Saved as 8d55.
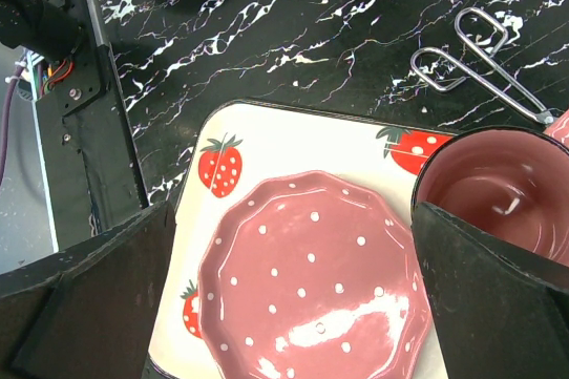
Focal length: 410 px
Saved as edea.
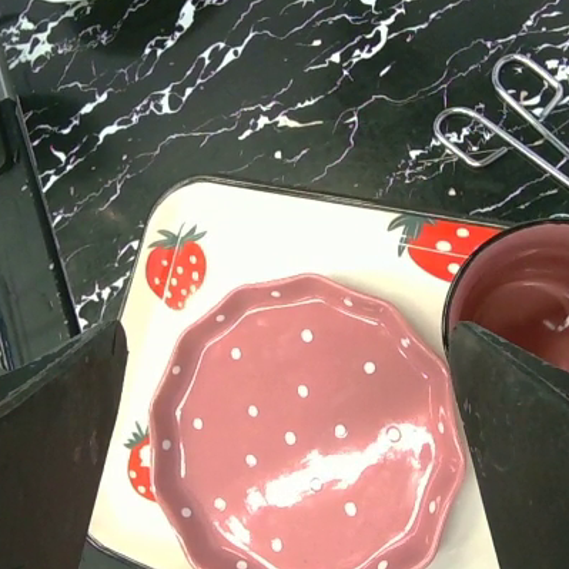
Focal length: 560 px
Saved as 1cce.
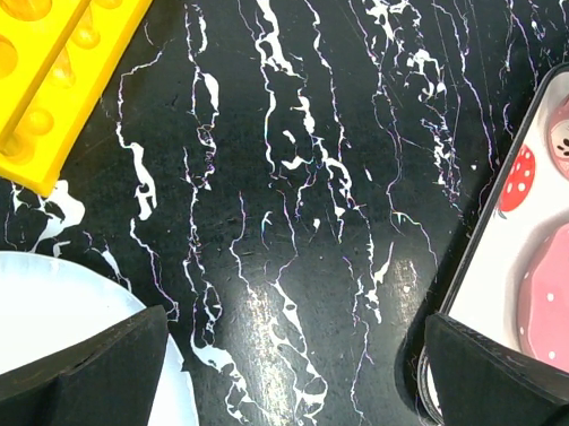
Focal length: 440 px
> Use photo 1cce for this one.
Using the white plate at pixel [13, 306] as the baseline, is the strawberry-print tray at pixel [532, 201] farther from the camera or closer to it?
farther
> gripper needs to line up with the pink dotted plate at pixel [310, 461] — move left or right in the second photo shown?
right
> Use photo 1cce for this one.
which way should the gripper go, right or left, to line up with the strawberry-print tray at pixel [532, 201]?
right
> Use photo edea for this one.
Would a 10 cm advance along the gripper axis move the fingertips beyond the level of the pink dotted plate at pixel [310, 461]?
yes
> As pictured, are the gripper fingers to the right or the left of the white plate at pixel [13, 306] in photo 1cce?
right
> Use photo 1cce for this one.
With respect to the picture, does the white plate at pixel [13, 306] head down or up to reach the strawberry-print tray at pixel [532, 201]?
up
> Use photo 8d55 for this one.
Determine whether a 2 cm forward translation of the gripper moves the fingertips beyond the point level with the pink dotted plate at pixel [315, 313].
no
